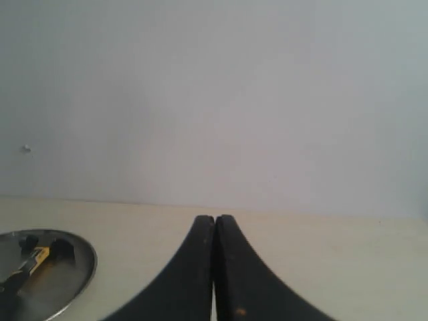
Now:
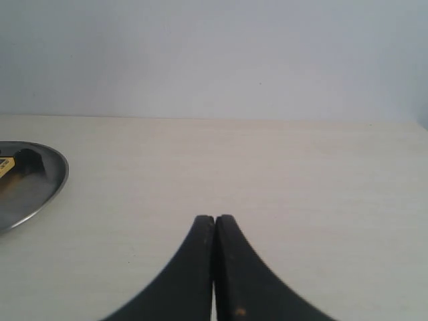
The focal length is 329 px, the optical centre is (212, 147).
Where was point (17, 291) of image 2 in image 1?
out of view
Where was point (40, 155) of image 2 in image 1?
[72, 245]
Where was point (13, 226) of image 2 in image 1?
[47, 319]
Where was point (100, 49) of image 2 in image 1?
[130, 146]
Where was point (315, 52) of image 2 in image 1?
[319, 152]
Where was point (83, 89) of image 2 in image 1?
[112, 179]
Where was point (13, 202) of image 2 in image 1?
[46, 293]
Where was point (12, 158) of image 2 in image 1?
[48, 248]
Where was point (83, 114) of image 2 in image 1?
[110, 200]
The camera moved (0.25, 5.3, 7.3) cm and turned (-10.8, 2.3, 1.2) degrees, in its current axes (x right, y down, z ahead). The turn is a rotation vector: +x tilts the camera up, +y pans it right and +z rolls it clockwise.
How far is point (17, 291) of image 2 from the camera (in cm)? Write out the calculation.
Match in image 1: out of view, so can't triangulate
Depth ~ 32.1 cm
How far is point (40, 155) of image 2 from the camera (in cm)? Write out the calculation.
Match in image 1: (72, 245)
Lens distortion: small
With the camera's turn undone = (72, 245) rotated by (10.8, -2.3, -1.2) degrees = (63, 184)
Disparity in y = 184 - 155 = 29 px
Pixels from centre = 184 - 147 = 37 px
Depth = (focal length * move down - pixels from centre * move ahead) / disparity = (329 * 5.3 - 37 * 7.3) / 29 = (1743.7 - 270.1) / 29 = 1473.6 / 29 = 50.8 cm
